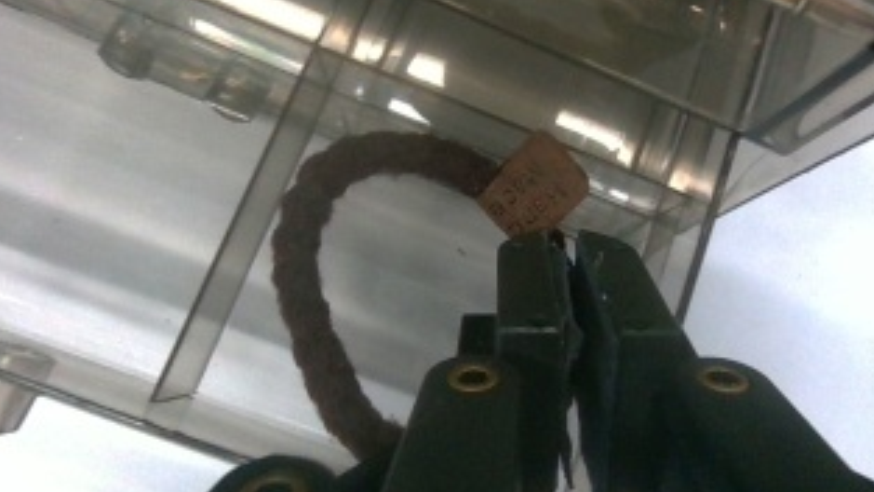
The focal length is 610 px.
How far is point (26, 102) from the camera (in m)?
0.147
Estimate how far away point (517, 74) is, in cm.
16.6
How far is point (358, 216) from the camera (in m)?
0.155
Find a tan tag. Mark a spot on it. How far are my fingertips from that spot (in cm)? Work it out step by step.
Where the fingertips would meet: at (549, 286), depth ≈ 11.2 cm
Tan tag: at (531, 191), depth ≈ 12.5 cm
Forward = object depth - fingertip depth = 12.5 - 11.2 = 1.3 cm
Right of the fingertips ≈ -0.3 cm
Down from the fingertips ≈ -1.9 cm
Distance = sqrt(forward^2 + right^2 + down^2) = sqrt(1.3^2 + (-0.3)^2 + (-1.9)^2) = 2.3 cm
